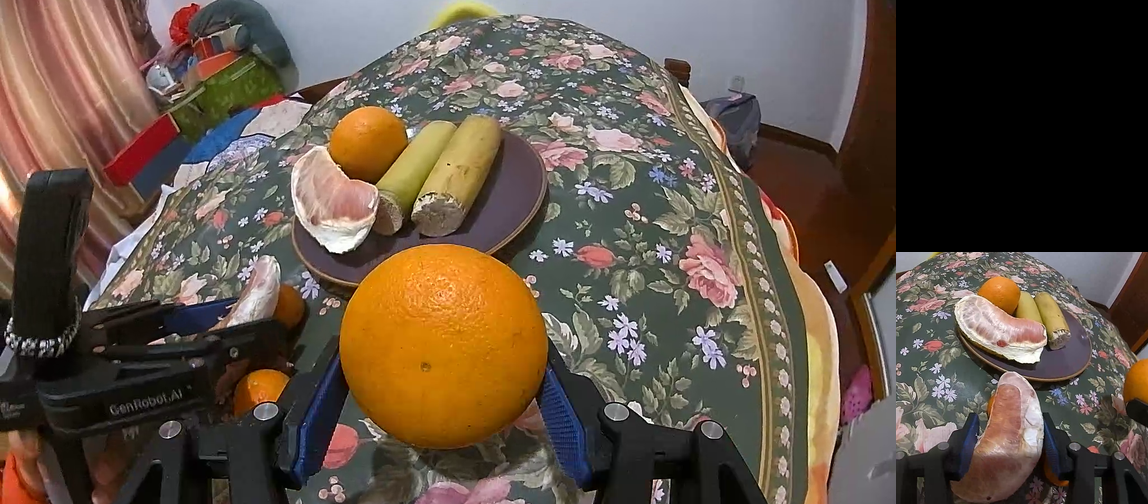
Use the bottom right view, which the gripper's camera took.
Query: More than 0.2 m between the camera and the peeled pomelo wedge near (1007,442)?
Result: no
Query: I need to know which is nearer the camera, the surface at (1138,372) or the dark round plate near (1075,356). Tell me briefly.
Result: Pretty sure it's the surface at (1138,372).
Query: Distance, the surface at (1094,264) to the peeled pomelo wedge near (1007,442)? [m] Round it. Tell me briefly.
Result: About 2.03 m, straight-line.
